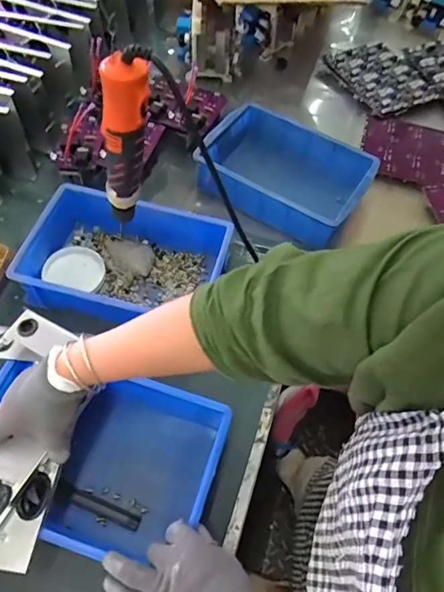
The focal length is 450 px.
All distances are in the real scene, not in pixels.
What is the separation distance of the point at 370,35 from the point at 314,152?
0.49 meters

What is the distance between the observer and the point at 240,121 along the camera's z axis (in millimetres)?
847

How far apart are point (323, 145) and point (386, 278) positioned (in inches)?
23.88

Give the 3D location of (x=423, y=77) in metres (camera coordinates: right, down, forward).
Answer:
(0.459, -0.497, 1.015)

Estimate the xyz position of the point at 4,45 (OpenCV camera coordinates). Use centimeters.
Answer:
(-40.9, -46.9, 83.7)

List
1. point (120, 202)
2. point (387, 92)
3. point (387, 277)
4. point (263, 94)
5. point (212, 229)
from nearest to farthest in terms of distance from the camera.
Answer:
point (387, 277) → point (120, 202) → point (212, 229) → point (387, 92) → point (263, 94)

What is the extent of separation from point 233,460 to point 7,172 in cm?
66.5

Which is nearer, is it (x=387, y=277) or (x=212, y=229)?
(x=387, y=277)

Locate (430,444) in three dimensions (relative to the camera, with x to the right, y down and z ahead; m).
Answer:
(0.113, 0.080, 0.242)

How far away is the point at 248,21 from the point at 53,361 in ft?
3.09

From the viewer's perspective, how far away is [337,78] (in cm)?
105.2

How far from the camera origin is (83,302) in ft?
2.16

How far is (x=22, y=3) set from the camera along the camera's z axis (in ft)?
2.97

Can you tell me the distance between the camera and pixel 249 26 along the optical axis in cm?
103.9

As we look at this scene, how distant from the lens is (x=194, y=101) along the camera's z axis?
0.89m

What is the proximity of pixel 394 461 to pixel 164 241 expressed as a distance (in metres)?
0.59

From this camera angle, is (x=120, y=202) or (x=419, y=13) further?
(x=419, y=13)

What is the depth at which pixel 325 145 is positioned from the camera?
0.81 m

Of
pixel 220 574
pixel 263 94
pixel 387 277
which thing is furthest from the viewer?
pixel 263 94

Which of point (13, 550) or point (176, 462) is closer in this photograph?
point (13, 550)

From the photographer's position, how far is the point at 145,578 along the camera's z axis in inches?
17.20

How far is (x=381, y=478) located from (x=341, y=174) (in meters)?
0.67

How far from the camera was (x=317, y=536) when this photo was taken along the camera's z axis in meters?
0.39
